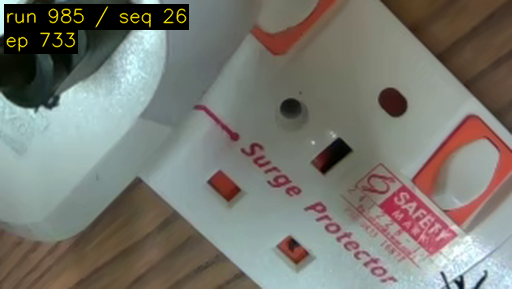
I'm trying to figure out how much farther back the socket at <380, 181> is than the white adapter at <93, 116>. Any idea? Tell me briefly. Roughly 1.5 inches.
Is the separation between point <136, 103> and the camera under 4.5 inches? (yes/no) Yes.
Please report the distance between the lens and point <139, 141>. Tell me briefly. Close to 3.6 inches.
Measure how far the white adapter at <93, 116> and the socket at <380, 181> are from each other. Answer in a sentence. I get 2.6 inches.
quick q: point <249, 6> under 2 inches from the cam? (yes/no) No.
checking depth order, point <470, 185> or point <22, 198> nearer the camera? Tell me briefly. Going with point <22, 198>.
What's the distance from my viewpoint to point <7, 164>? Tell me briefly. 3.6 inches or so.
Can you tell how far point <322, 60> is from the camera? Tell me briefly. Around 4.7 inches.
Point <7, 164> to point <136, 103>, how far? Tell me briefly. About 1.1 inches apart.
